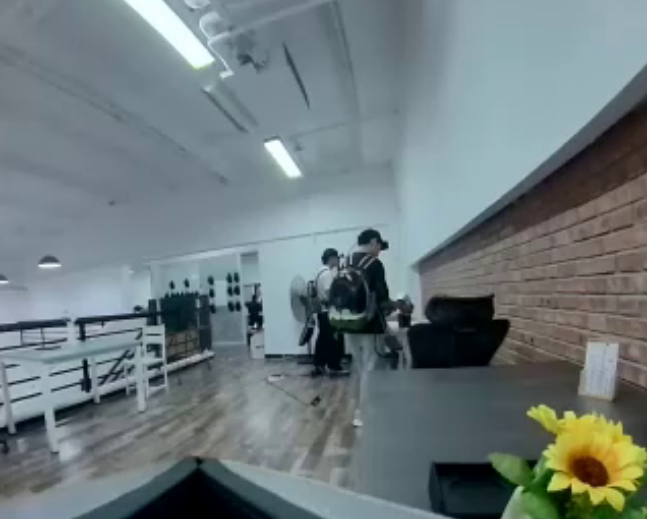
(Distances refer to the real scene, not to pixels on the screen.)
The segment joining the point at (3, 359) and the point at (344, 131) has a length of 4.27 m.
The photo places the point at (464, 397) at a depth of 0.81 m.
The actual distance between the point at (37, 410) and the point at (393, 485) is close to 2.88 m.
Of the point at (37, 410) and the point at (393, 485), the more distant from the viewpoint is the point at (37, 410).
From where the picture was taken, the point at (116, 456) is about 1.43 m away.
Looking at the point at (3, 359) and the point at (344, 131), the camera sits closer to the point at (3, 359).
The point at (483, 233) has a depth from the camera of 2.01 m.
